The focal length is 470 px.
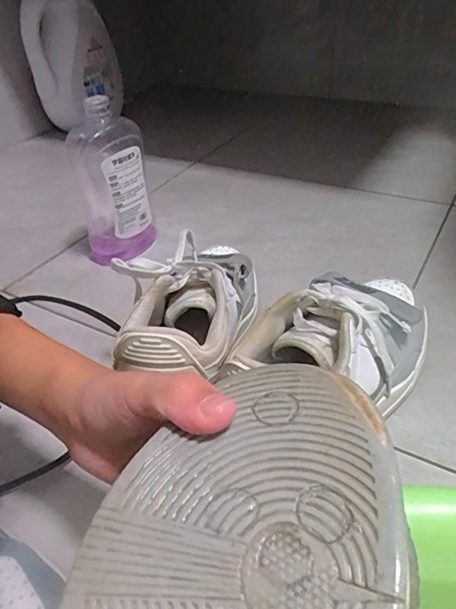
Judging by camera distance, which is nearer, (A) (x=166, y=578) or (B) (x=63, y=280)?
(A) (x=166, y=578)

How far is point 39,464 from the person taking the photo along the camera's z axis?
352mm

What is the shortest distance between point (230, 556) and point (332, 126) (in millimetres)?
833

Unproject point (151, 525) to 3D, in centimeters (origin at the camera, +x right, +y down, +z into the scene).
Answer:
(-2.3, 6.7, 14.4)

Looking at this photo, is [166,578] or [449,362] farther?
[449,362]

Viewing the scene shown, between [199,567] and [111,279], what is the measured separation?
0.455m

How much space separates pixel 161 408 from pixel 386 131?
864 millimetres

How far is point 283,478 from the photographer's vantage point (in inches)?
5.81

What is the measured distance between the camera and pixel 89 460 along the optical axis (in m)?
0.226

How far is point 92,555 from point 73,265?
47.5cm

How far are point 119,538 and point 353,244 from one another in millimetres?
479

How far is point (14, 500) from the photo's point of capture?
329 millimetres

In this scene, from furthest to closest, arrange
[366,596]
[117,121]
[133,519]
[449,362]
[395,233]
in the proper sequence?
[395,233], [117,121], [449,362], [133,519], [366,596]

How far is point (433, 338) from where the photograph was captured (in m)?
0.429

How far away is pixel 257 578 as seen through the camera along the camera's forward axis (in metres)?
0.129

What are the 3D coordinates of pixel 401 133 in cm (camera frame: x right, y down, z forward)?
(30.5, -30.2, 83.5)

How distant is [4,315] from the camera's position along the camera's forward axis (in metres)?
0.260

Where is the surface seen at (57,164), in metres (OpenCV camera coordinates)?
(-0.330, -0.272, 0.919)

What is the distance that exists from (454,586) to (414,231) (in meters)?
0.485

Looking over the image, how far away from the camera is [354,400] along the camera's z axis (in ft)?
0.549

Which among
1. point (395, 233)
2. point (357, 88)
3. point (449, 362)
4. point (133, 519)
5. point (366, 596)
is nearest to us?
point (366, 596)

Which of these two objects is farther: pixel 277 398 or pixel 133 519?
pixel 277 398

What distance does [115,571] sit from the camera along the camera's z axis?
13.6cm
